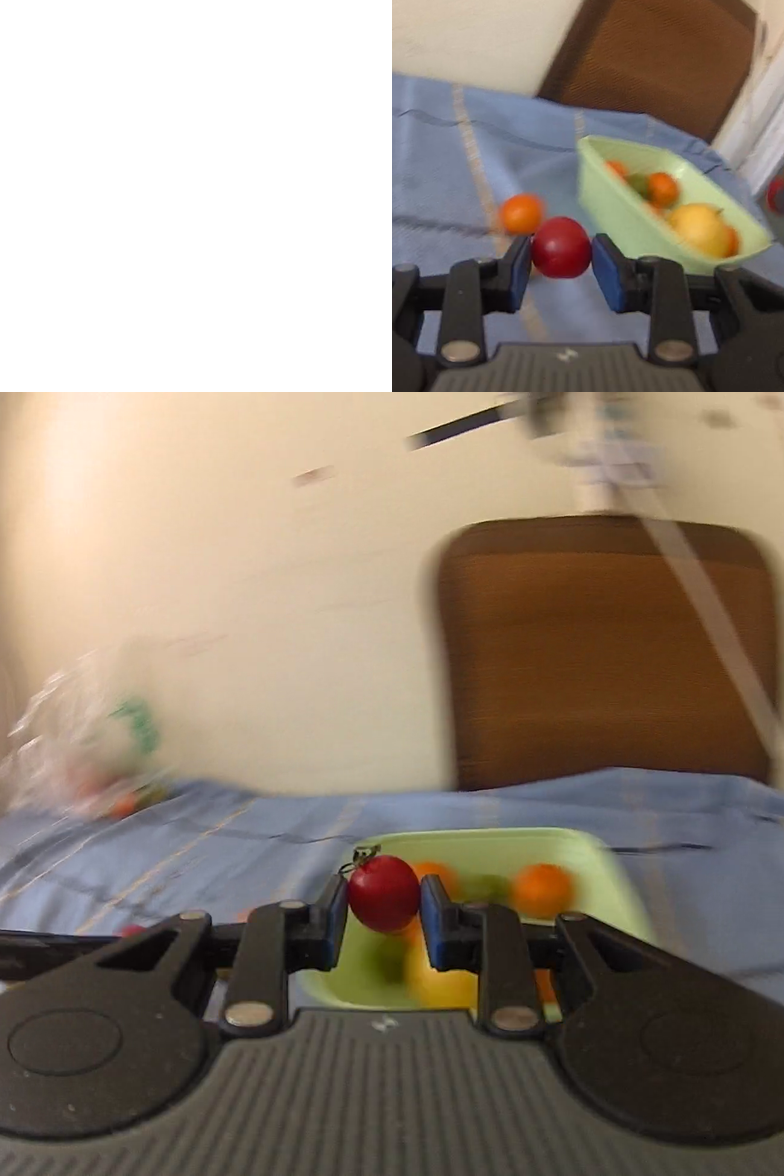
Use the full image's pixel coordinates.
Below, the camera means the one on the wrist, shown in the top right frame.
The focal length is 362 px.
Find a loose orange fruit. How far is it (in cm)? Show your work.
Location: (522, 213)
Endpoints: (498, 214), (544, 214)
Span in the image = 544 - 498 = 46 px
Real span ~ 3.3 cm
Distance = focal length * real span / span in the image = 362 * 3.3 / 46 = 26.0 cm
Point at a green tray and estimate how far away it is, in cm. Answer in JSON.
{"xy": [743, 220], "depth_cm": 36.3}
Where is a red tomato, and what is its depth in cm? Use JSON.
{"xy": [560, 247], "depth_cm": 15.0}
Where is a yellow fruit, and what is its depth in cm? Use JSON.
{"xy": [697, 225], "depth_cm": 29.3}
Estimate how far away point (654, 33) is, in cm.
50.1
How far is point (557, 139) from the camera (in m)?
0.454
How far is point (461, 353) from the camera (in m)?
0.058
